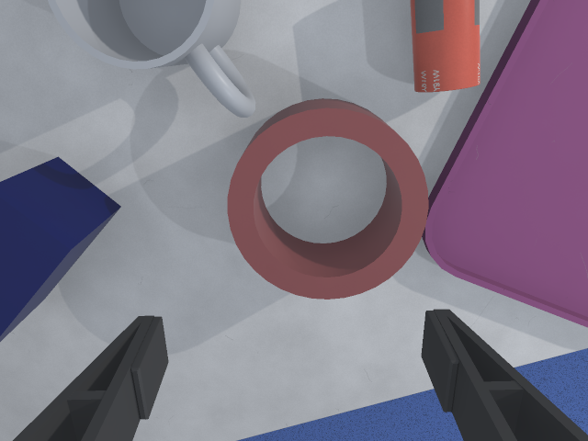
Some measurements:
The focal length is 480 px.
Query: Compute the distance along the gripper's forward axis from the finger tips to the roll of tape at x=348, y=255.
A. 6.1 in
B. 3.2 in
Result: A
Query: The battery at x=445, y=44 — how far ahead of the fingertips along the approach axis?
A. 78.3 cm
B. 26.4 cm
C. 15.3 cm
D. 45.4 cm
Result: C
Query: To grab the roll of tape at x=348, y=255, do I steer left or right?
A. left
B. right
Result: B
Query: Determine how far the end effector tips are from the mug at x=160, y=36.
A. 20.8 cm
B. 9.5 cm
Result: A
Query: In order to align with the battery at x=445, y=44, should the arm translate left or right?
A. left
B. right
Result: B
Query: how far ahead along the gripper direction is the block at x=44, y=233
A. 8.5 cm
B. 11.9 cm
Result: B
